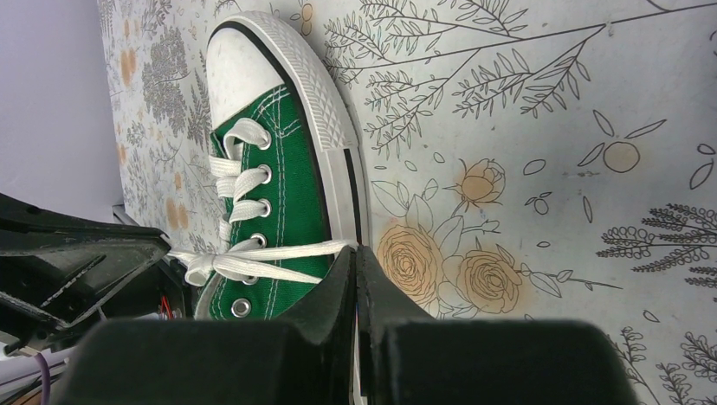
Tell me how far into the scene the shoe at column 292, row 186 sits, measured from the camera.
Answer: 18.1 centimeters
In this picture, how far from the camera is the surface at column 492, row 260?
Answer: 14.6 centimeters
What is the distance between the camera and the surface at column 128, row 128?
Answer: 53.4 centimeters
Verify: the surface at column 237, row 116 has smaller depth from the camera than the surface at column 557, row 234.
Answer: no
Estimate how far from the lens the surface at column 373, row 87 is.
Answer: 17.8 centimeters
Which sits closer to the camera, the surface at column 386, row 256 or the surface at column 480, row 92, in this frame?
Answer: the surface at column 480, row 92
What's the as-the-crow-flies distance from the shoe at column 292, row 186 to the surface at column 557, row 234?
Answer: 11.5 centimeters
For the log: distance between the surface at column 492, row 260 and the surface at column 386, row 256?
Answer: 5.7 centimeters
